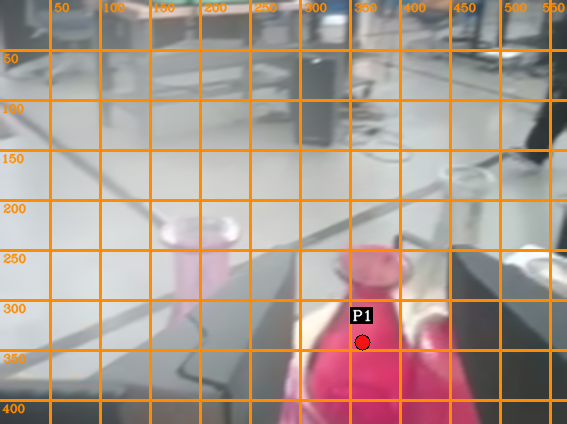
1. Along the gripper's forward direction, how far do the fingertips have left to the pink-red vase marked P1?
Around 165 millimetres to go.
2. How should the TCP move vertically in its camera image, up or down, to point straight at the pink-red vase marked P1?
In the picture, down.
